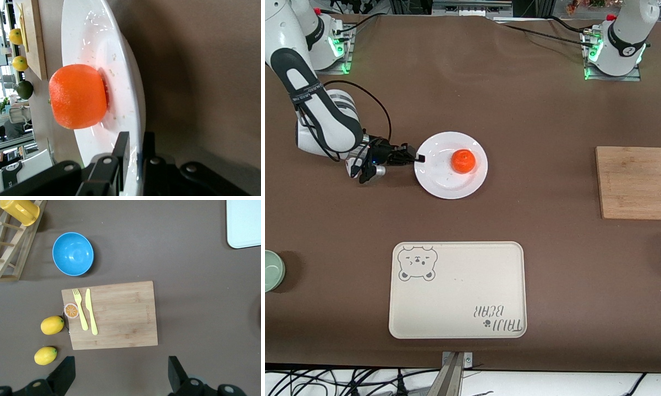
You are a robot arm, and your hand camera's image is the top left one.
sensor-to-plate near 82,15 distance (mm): 231
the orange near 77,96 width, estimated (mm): 59
